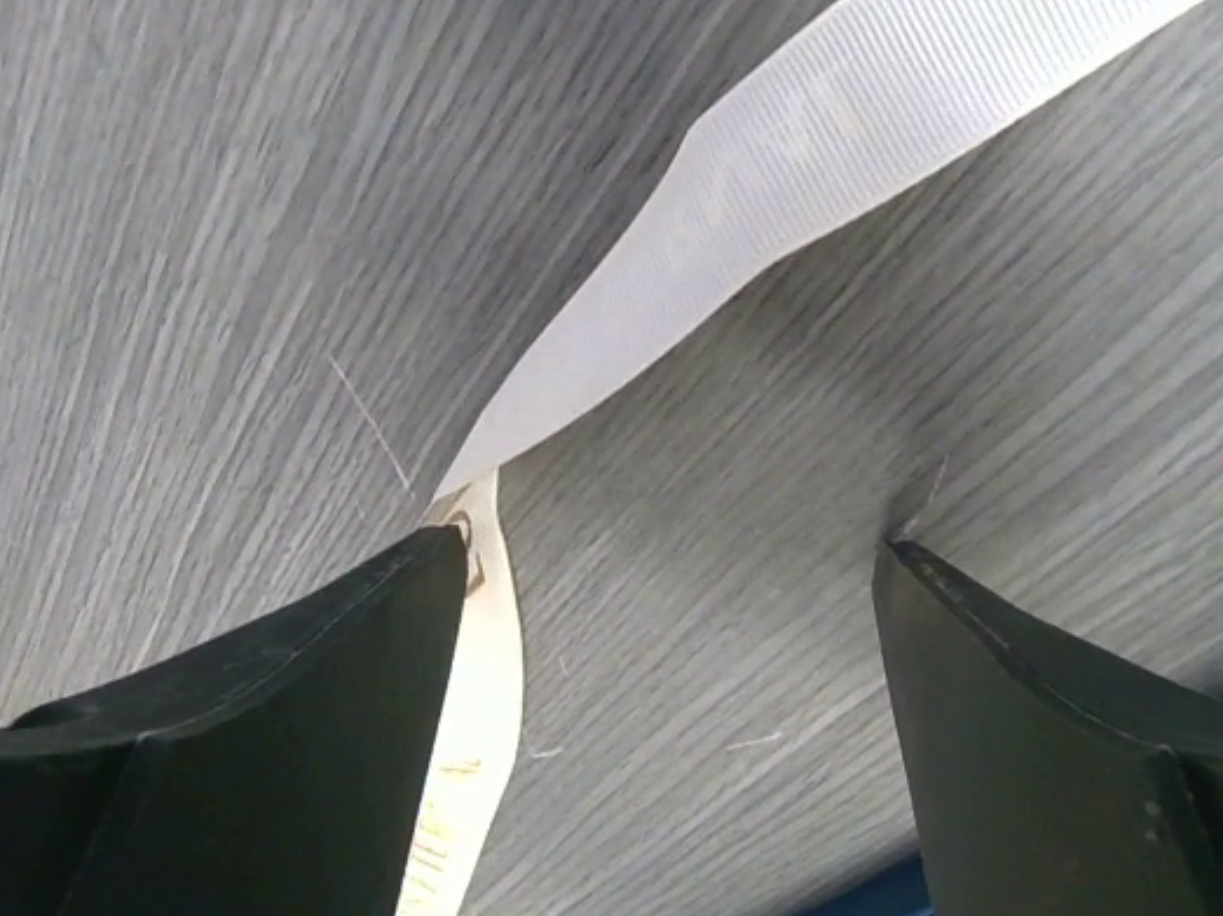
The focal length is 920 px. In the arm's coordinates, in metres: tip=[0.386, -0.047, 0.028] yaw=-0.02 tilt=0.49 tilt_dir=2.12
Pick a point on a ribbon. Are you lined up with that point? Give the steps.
Ribbon: pixel (865, 127)
Where the gripper would land: (685, 524)
Gap right in the image ≈ 0.026 m
Gap up in the image ≈ 0.068 m
Image right, in the arm's axes = (cos(yaw), sin(yaw)) = (cos(-0.02), sin(-0.02)) = (1.000, -0.020)
Image up, in the arm's axes = (-sin(yaw), cos(yaw)) = (0.020, 1.000)
Move = gap right · image right + gap up · image up = 0.026 · (1.000, -0.020) + 0.068 · (0.020, 1.000) = (0.027, 0.067) m
Goal = tip + move = (0.386, -0.047) + (0.027, 0.067) = (0.413, 0.020) m
Length of the move = √(0.027² + 0.067²) = 0.072 m
Lined up (within 0.02 m)? 0.072 ≥ 0.02, so no
